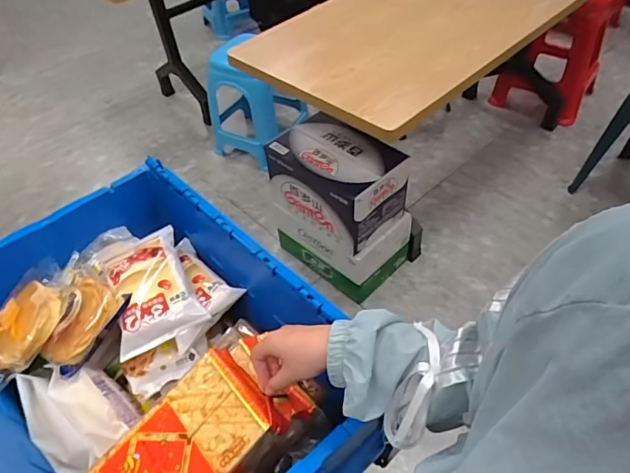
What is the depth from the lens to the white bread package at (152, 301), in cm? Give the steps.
Opposite edges: (128, 250), (167, 341)
Physical size across the line of sight ≈ 15.5 cm
Size in pixels = √((167 − 128)² + (341 − 250)²) = 99 px
Focal length ≈ 470 px
Depth = focal length × physical size ÷ size in pixels = 470 × 15.5 ÷ 99 = 73.6 cm
